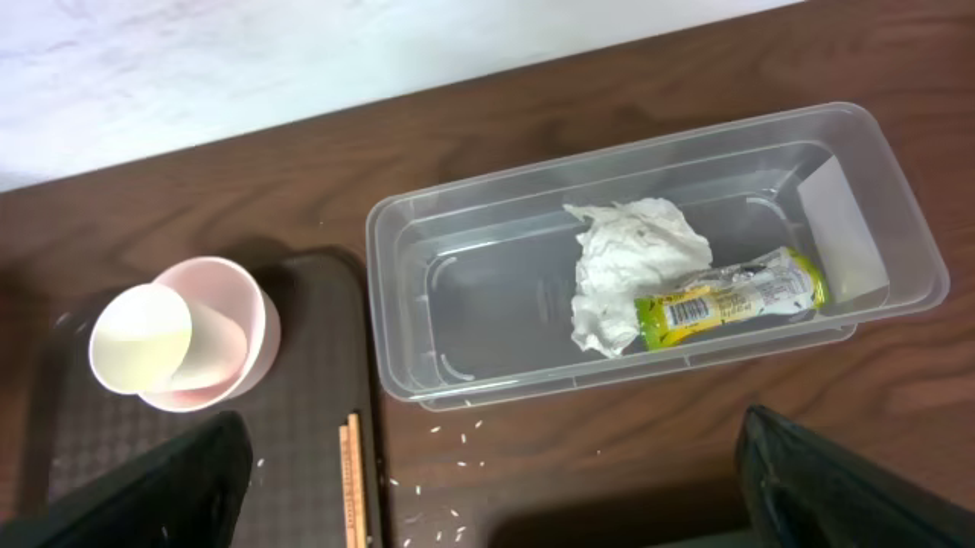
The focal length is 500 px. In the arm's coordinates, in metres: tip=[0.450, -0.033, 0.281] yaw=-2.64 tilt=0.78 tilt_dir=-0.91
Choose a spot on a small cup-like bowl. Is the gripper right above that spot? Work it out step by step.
Small cup-like bowl: pixel (210, 280)
Where the gripper would land: (543, 447)
Error right in the image ≈ -0.264 m
Error up in the image ≈ 0.124 m
Image right, in the arm's axes = (cos(yaw), sin(yaw)) = (cos(-2.64), sin(-2.64)) = (-0.877, -0.481)
Image up, in the arm's axes = (-sin(yaw), cos(yaw)) = (0.481, -0.877)
Move = error right * image right + error up * image up = -0.264 * (-0.877, -0.481) + 0.124 * (0.481, -0.877) = (0.291, 0.018) m
Goal = tip + move = (0.450, -0.033) + (0.291, 0.018) = (0.741, -0.015) m
Distance to move = sqrt(0.291^2 + 0.018^2) = 0.292 m
Lined up (within 0.02 m)? 0.292 >= 0.02, so no
